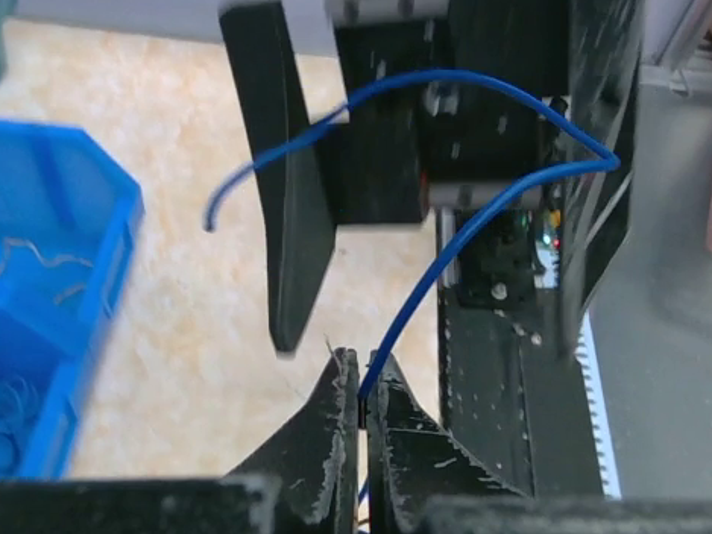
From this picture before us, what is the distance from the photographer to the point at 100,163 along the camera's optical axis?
0.51 meters

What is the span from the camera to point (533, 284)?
0.58 m

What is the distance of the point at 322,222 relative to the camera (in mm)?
259

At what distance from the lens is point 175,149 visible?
2.127 feet

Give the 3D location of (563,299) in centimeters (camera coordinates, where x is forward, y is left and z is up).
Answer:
(19.3, -6.1, -1.0)

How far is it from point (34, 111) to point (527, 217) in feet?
1.62

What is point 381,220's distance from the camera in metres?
0.27

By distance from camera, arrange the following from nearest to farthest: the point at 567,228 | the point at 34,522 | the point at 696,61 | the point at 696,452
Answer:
the point at 34,522
the point at 567,228
the point at 696,452
the point at 696,61

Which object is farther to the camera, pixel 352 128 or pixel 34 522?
pixel 352 128

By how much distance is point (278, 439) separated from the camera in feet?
0.30

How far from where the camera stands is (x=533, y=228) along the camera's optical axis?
1.946 feet

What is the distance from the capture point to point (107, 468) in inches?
17.93

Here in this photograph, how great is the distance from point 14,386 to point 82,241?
0.468 ft

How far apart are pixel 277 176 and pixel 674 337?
471 mm

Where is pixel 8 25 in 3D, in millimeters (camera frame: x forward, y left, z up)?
(738, 388, 270)

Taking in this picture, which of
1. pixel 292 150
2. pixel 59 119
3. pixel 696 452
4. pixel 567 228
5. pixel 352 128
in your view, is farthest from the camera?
pixel 59 119

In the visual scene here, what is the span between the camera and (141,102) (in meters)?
0.68

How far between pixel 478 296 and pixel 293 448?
493 mm

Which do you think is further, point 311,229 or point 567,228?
point 311,229

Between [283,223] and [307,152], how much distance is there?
0.03 m

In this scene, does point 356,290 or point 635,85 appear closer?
point 635,85

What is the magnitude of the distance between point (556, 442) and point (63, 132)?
43.9 cm

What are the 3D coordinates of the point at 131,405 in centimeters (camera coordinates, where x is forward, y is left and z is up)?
(48.5, 16.7, -10.3)
